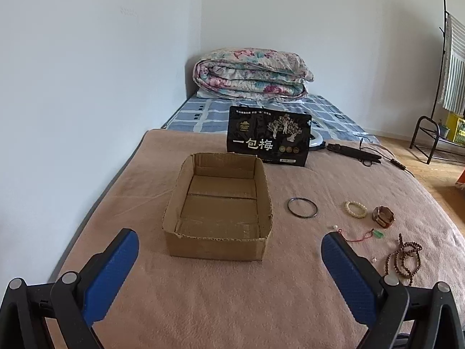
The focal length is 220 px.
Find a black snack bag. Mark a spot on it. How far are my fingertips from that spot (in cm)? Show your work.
Where the fingertips would meet: at (227, 226), depth ≈ 13.1 cm
Black snack bag: at (267, 134), depth ≈ 60.9 cm
Forward = object depth - fingertip depth = 60.9 - 13.1 = 47.8 cm
Right of the fingertips ≈ 11.2 cm
Down from the fingertips ≈ -13.2 cm
Distance = √(forward² + right² + down²) = √(47.8² + 11.2² + (-13.2)²) = 50.8 cm
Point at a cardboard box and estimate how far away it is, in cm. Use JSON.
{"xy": [217, 213], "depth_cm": 43.7}
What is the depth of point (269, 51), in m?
1.222
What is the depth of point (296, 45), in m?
1.531
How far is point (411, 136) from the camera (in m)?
1.823
